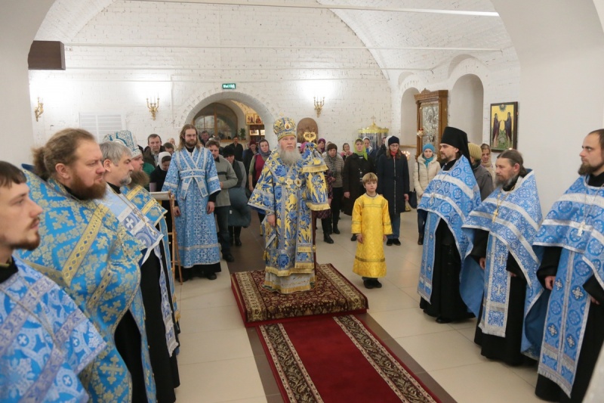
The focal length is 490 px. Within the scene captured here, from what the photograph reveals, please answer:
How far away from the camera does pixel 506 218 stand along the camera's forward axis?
12.4ft

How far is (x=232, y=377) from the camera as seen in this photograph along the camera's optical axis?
3.78 meters

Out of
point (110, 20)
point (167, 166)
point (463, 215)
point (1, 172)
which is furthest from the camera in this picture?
point (110, 20)

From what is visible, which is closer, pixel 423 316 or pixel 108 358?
pixel 108 358

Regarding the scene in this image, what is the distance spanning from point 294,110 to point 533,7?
35.3ft

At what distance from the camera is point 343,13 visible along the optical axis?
1402 centimetres

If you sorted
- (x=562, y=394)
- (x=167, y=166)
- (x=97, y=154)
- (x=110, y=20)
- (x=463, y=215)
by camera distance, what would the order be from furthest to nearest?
(x=110, y=20), (x=167, y=166), (x=463, y=215), (x=562, y=394), (x=97, y=154)

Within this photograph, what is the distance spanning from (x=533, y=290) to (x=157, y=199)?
4.19 meters

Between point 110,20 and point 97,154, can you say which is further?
point 110,20

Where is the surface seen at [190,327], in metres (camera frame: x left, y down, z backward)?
(1.08, 1.22, -4.79)

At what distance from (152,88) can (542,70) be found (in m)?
11.2

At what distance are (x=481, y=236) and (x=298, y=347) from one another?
6.02 ft

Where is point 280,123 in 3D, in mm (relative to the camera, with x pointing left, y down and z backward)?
(220, -797, -5051)

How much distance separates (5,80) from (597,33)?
4.33 meters

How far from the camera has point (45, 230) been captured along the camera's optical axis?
2107mm

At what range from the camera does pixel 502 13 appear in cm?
445

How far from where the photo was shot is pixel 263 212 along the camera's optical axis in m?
5.67

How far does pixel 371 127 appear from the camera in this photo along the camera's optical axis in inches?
575

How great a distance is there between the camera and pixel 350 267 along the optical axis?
676 cm

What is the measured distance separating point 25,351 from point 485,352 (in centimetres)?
346

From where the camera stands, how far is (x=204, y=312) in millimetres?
5180

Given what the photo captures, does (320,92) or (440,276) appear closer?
(440,276)

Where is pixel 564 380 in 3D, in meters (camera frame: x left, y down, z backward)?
(-1.68, 1.14, -3.15)
